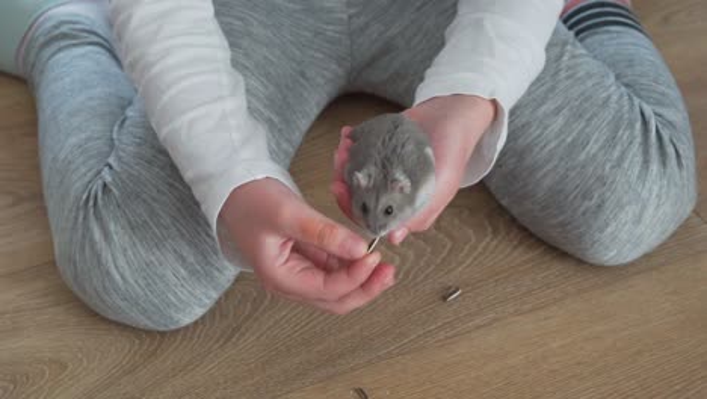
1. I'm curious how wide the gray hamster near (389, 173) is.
5.4 centimetres
